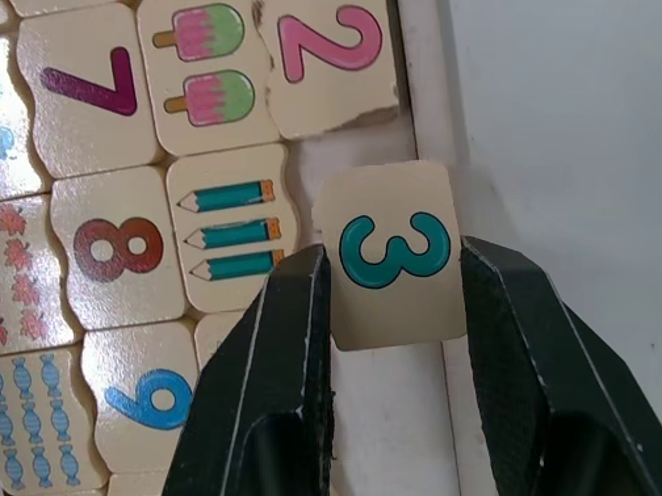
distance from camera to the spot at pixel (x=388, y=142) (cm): 11.0
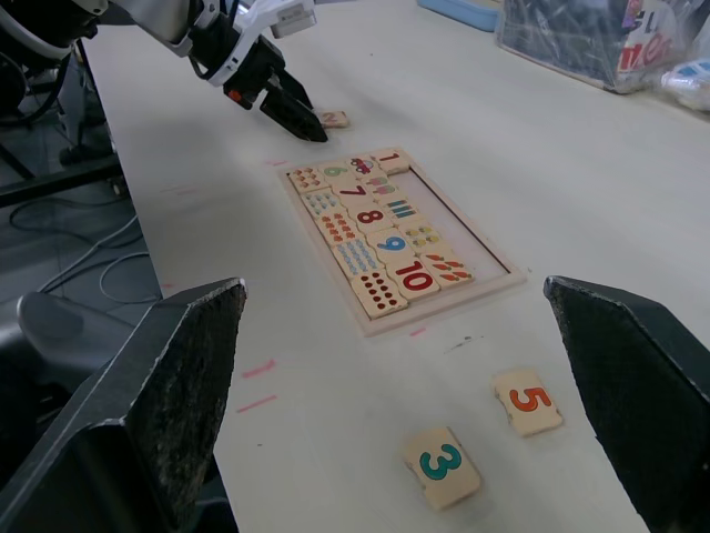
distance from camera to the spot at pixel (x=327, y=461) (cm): 21.6
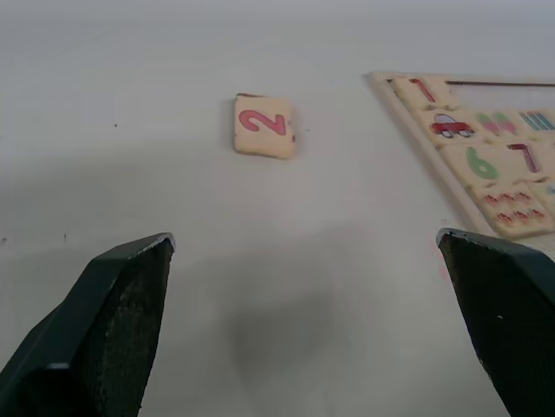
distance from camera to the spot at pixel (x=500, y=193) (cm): 18.9
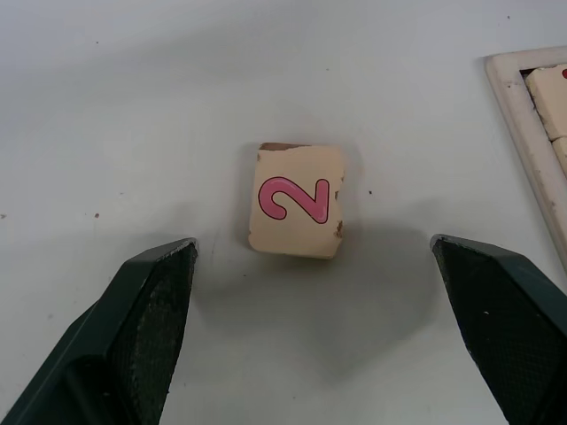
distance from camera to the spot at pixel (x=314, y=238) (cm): 10.4
